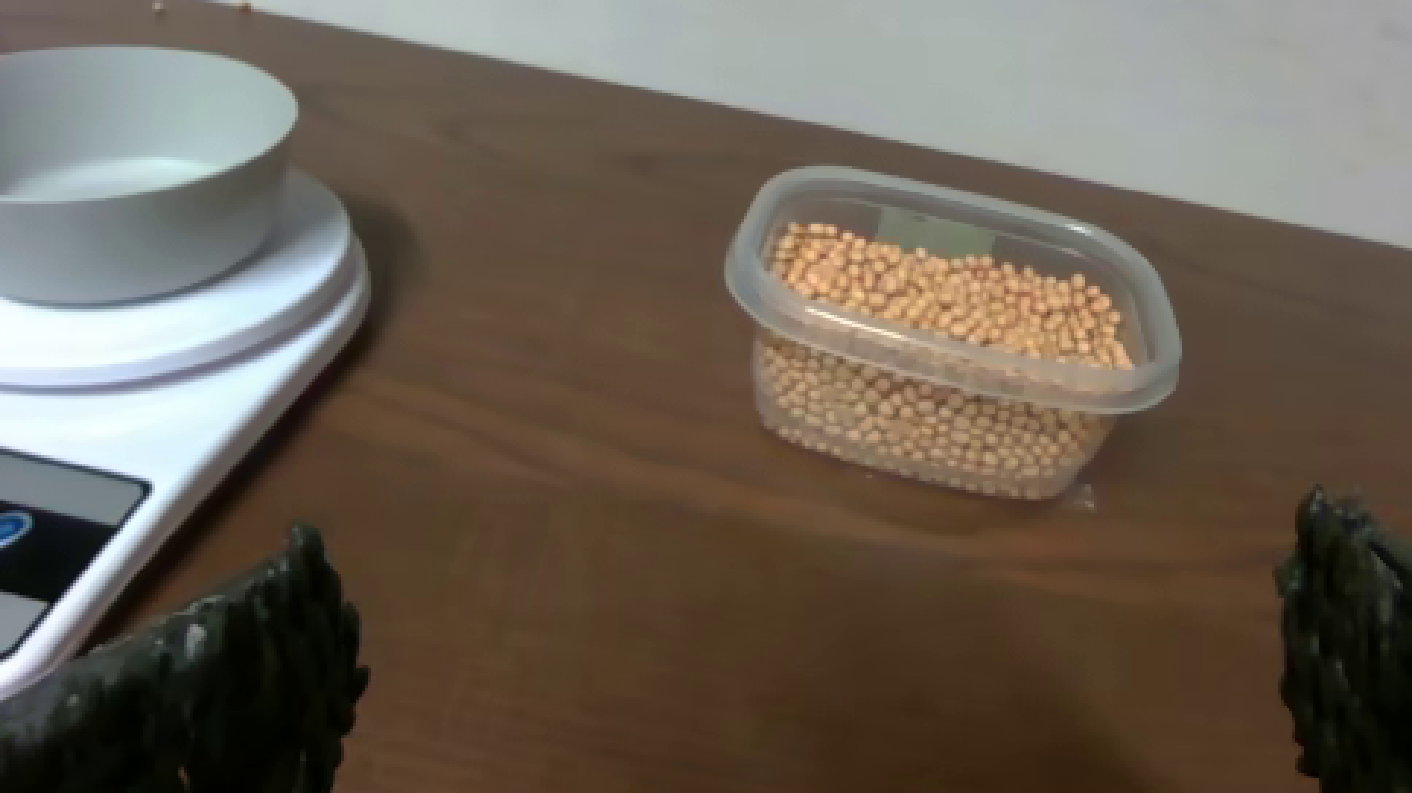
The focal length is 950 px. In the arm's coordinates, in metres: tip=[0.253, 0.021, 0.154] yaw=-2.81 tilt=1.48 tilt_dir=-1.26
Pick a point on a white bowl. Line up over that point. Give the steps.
White bowl: pixel (77, 161)
Spot straight below the gripper: below the image
Gap right in the image: about -0.257 m
Gap up in the image: about 0.260 m
Image right, in the arm's axes = (cos(yaw), sin(yaw)) = (cos(-2.81), sin(-2.81)) = (-0.946, -0.326)
Image up, in the arm's axes = (-sin(yaw), cos(yaw)) = (0.326, -0.946)
Move = gap right * image right + gap up * image up = -0.257 * (-0.946, -0.326) + 0.260 * (0.326, -0.946) = (0.328, -0.162) m
Goal = tip + move = (0.253, 0.021) + (0.328, -0.162) = (0.581, -0.141) m
Length of the move = sqrt(0.328^2 + (-0.162)^2) = 0.366 m
Lined up before the move (within 0.02 m)? 0.366 >= 0.02, so no
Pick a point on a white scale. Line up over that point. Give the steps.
White scale: pixel (48, 491)
Spot straight below the gripper: below the image
Gap right in the image: about -0.188 m
Gap up in the image: about 0.129 m
Image right, in the arm's axes = (cos(yaw), sin(yaw)) = (cos(-2.81), sin(-2.81)) = (-0.946, -0.326)
Image up, in the arm's axes = (-sin(yaw), cos(yaw)) = (0.326, -0.946)
Move = gap right * image right + gap up * image up = -0.188 * (-0.946, -0.326) + 0.129 * (0.326, -0.946) = (0.220, -0.061) m
Goal = tip + move = (0.253, 0.021) + (0.220, -0.061) = (0.473, -0.040) m
Length of the move = sqrt(0.220^2 + (-0.061)^2) = 0.228 m
Lined up before the move (within 0.02 m)? 0.228 >= 0.02, so no
